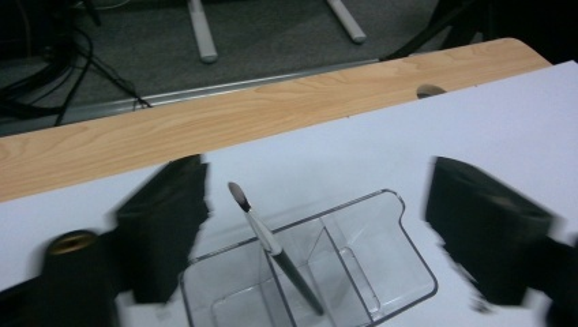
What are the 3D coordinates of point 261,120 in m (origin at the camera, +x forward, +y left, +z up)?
(0.356, 0.032, 0.051)

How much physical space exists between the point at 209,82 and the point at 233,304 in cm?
114.0

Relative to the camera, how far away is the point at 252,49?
1367 millimetres

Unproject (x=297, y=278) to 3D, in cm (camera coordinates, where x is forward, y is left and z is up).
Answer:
(16.9, -0.6, -6.6)

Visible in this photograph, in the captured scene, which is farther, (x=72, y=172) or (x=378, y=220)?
(x=72, y=172)

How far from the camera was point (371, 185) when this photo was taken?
294 millimetres

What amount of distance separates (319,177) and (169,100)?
1033 millimetres

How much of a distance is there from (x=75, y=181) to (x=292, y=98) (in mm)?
256

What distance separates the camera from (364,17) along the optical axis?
159.9 centimetres

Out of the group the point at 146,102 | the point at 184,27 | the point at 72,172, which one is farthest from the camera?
the point at 184,27

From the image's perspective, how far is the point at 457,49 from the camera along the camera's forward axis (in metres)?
0.48

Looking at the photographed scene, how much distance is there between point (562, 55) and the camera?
3.436 ft

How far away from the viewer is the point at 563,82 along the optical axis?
419 millimetres

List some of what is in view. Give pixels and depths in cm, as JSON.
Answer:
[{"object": "pen", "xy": [273, 245], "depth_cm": 14.9}, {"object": "organizer", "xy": [367, 273], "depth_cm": 24.6}]

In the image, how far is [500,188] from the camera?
74 mm

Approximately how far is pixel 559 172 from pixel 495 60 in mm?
227

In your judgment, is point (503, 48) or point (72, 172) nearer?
point (72, 172)

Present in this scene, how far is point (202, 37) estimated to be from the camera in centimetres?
130.4
